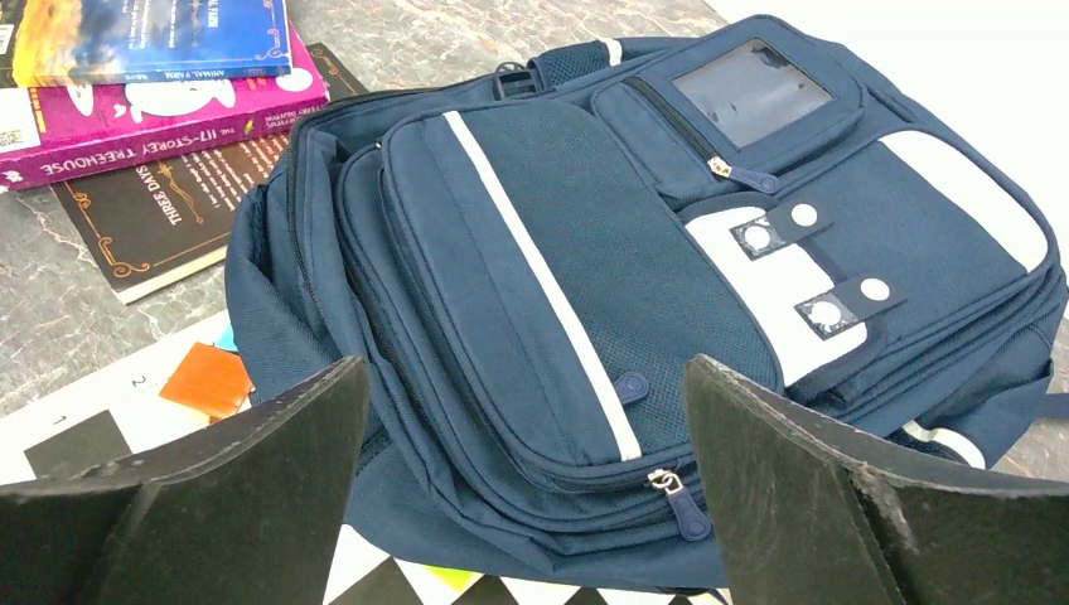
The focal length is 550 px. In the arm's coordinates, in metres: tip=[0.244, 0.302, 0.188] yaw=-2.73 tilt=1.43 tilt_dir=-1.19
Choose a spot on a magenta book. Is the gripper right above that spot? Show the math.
Magenta book: pixel (80, 131)
Going straight down, the gripper lands at: (480, 457)
Error right in the image ~ -0.242 m
Error up in the image ~ 0.190 m
Image right, in the arm's axes = (cos(yaw), sin(yaw)) = (cos(-2.73), sin(-2.73)) = (-0.916, -0.400)
Image up, in the arm's axes = (-sin(yaw), cos(yaw)) = (0.400, -0.916)
Move = error right * image right + error up * image up = -0.242 * (-0.916, -0.400) + 0.190 * (0.400, -0.916) = (0.298, -0.077) m
Goal = tip + move = (0.244, 0.302) + (0.298, -0.077) = (0.542, 0.225) m
Length of the move = sqrt(0.298**2 + (-0.077)**2) = 0.308 m
Lined up (within 0.02 m)? 0.308 >= 0.02, so no
